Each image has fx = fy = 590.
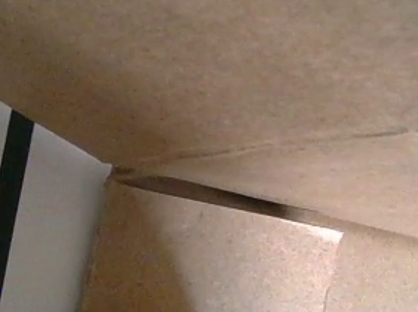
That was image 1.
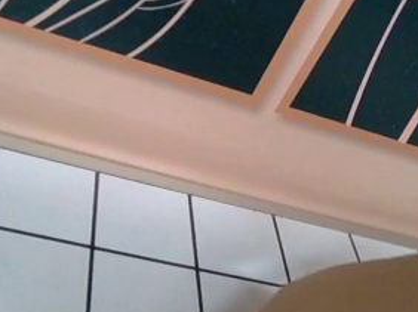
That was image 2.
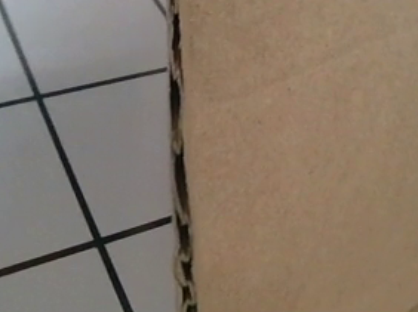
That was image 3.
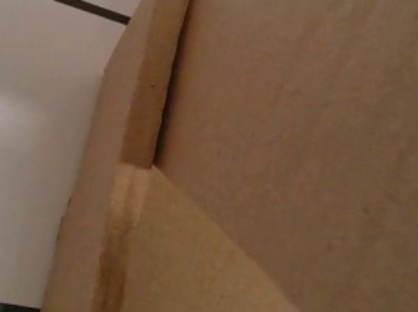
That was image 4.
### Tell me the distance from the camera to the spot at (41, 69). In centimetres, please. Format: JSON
{"answer_cm": 17.3}

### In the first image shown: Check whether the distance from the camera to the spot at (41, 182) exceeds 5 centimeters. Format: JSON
{"answer": true}

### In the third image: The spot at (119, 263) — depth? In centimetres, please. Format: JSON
{"answer_cm": 26.0}

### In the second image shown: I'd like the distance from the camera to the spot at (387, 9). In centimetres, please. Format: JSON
{"answer_cm": 55.0}

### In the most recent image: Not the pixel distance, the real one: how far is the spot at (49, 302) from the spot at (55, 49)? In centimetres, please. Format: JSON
{"answer_cm": 7.8}

